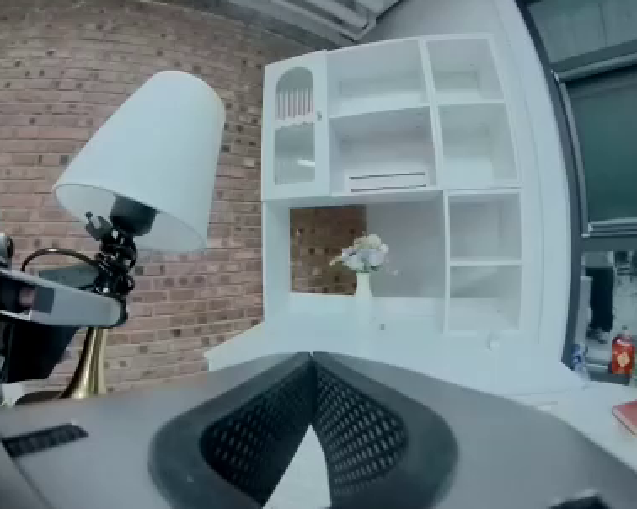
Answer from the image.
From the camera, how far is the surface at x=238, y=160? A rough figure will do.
The surface at x=238, y=160 has a depth from the camera of 46 inches.
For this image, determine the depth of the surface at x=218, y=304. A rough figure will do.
From the viewpoint of this photo, the surface at x=218, y=304 is 45 inches away.
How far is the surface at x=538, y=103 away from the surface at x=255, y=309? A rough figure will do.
The segment joining the surface at x=538, y=103 and the surface at x=255, y=309 has a length of 62 inches.
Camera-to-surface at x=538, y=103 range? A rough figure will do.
From the lens, the surface at x=538, y=103 is about 28 inches away.
